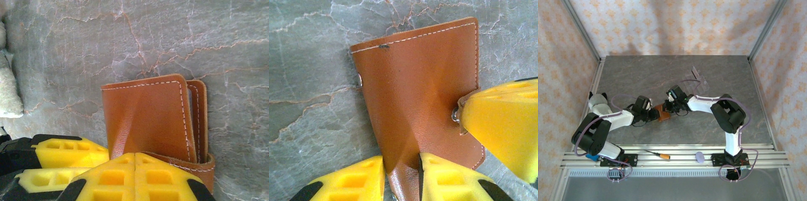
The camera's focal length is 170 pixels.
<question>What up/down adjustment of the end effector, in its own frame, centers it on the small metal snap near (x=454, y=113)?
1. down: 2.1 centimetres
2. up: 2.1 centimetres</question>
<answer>2</answer>
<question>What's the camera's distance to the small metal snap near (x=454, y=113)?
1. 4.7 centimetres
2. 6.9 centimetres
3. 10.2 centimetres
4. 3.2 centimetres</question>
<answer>3</answer>
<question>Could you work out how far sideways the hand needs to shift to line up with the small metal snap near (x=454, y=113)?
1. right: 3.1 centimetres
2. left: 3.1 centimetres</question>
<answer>1</answer>
